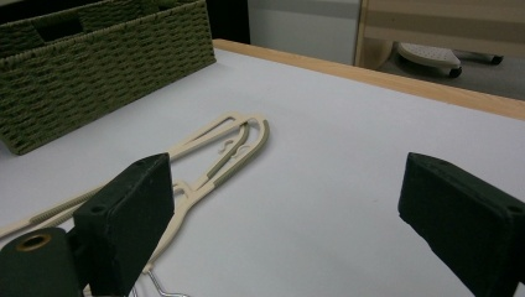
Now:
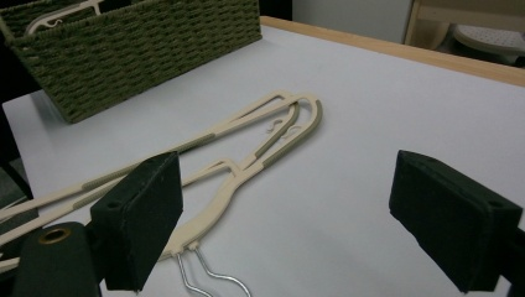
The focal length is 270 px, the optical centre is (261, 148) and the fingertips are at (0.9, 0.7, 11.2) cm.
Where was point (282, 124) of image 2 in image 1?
[233, 144]
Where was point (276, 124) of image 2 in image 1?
[227, 144]
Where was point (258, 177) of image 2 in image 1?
[209, 197]
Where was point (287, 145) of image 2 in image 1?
[237, 164]
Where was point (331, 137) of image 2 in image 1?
[279, 154]
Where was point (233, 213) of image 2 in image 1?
[186, 233]
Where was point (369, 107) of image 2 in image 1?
[313, 124]
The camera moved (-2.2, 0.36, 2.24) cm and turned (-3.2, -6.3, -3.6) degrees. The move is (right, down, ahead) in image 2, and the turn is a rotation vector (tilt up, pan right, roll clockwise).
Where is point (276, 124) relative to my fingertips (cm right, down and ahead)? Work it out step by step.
In image 1: (227, 144)
Lens distortion: small
Without the rotation = (227, 144) rotated by (3.2, 6.3, 3.6) degrees = (258, 128)
Disparity in x = 258 - 276 = -18 px
Pixels from centre = 258 - 261 = -3 px
Depth = (focal length * move right - pixels from centre * move ahead) / disparity = (270 * (-2.2) - (-3) * 2.24) / (-18) = (-594 - (-6.72)) / (-18) = -587.28 / (-18) = 32.6 cm
Right of the camera = (x - centre x) * depth / focal length = (276 - 261) * 32.6 / 270 = 1.8 cm
Down from the camera = (y - centre y) * depth / focal length = (124 - 148) * 32.6 / 270 = -2.9 cm
From the fingertips = (right, down, depth) - fingertips = (1.8, -2.9, 32.6) - (0.9, 0.7, 11.2) = (0.9, -3.6, 21.4) cm
Between the fingers? no
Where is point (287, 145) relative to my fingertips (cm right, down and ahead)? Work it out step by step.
In image 1: (237, 164)
Lens distortion: small
Without the rotation = (237, 164) rotated by (3.2, 6.3, 3.6) degrees = (266, 148)
Disparity in x = 266 - 287 = -21 px
Pixels from centre = 266 - 261 = 5 px
Depth = (focal length * move right - pixels from centre * move ahead) / disparity = (270 * (-2.2) - 5 * 2.24) / (-21) = (-594 - 11.2) / (-21) = -605.2 / (-21) = 28.8 cm
Right of the camera = (x - centre x) * depth / focal length = (287 - 261) * 28.8 / 270 = 2.8 cm
Down from the camera = (y - centre y) * depth / focal length = (145 - 148) * 28.8 / 270 = -0.3 cm
From the fingertips = (right, down, depth) - fingertips = (2.8, -0.3, 28.8) - (0.9, 0.7, 11.2) = (1.9, -1.0, 17.6) cm
Between the fingers? no
